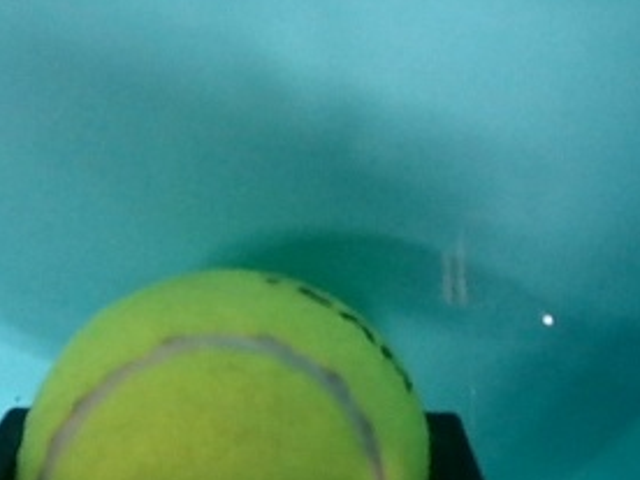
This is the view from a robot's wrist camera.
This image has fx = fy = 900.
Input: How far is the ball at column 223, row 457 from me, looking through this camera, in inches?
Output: 5 inches
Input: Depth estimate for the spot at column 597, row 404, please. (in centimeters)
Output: 19 centimeters
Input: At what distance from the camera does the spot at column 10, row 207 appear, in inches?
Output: 7 inches
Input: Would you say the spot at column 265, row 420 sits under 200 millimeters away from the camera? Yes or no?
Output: yes
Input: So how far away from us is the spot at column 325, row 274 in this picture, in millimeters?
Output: 175 millimeters
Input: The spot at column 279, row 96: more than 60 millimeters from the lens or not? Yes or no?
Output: yes
